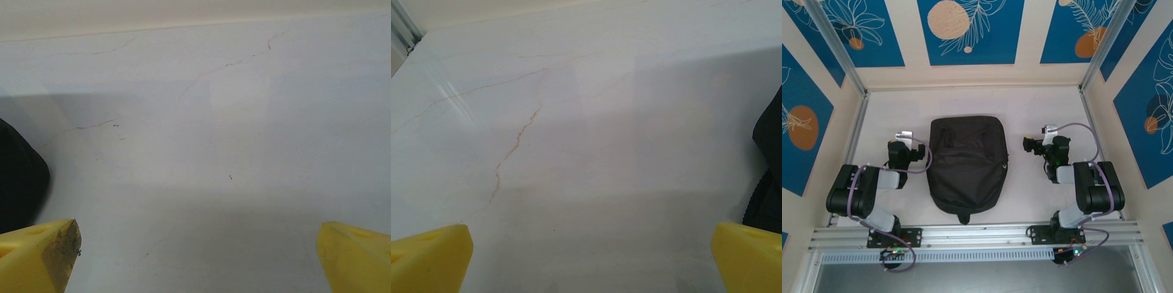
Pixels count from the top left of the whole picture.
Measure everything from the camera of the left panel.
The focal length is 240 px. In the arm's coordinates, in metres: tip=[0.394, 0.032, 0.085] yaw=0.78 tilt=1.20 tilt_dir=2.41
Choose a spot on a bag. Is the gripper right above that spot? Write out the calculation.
Bag: at (18, 177)
Where the gripper would land: (212, 278)
Offset right in the image ~ -0.150 m
Offset up in the image ~ 0.068 m
Image right, in the arm's axes = (cos(yaw), sin(yaw)) = (cos(0.78), sin(0.78)) = (0.711, 0.703)
Image up, in the arm's axes = (-sin(yaw), cos(yaw)) = (-0.703, 0.711)
Move = offset right * image right + offset up * image up = -0.150 * (0.711, 0.703) + 0.068 * (-0.703, 0.711) = (-0.154, -0.057) m
New position = tip + move = (0.394, 0.032) + (-0.154, -0.057) = (0.240, -0.025) m
Length of the move = sqrt((-0.154)**2 + (-0.057)**2) = 0.164 m
Lined up (within 0.02 m)? 0.164 >= 0.02, so no
